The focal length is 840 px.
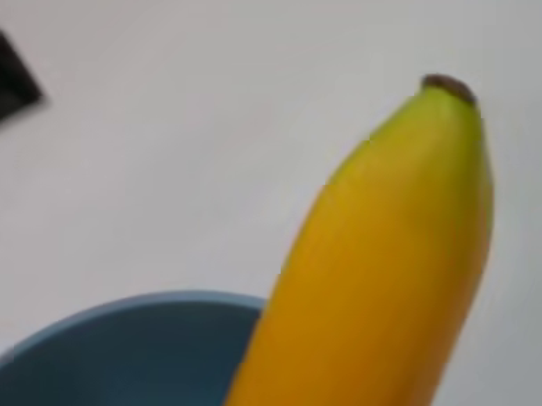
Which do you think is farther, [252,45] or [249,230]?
[252,45]

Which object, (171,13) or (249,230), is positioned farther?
(171,13)

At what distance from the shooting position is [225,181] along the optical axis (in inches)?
17.98

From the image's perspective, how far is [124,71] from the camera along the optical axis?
1.830 feet

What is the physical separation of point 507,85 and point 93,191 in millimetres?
241

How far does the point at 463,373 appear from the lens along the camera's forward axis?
1.107ft

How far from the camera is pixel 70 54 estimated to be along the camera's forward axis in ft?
1.953

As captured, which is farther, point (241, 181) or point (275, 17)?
point (275, 17)

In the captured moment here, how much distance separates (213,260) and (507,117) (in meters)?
0.162

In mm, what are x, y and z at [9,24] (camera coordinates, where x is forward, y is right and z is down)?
(655, -203, -139)

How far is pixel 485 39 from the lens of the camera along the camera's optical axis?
442 mm

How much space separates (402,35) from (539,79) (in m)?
0.090

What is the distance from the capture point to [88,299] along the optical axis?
0.445 meters

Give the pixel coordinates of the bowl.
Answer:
(88,399)

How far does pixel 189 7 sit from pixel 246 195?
18.7cm

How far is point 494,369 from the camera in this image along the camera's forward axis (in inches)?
13.12

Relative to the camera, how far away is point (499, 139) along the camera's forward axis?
399 mm

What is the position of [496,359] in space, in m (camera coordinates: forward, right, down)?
(0.335, 0.089, 0.062)

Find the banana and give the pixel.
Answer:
[378, 289]
